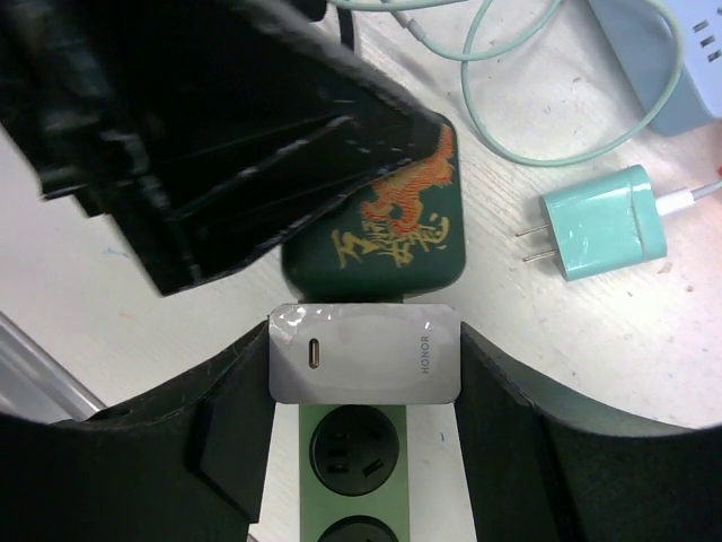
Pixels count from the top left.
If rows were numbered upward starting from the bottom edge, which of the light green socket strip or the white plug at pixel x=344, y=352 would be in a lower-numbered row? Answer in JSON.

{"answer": "the light green socket strip"}

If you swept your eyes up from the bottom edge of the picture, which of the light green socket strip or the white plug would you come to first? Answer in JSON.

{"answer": "the light green socket strip"}

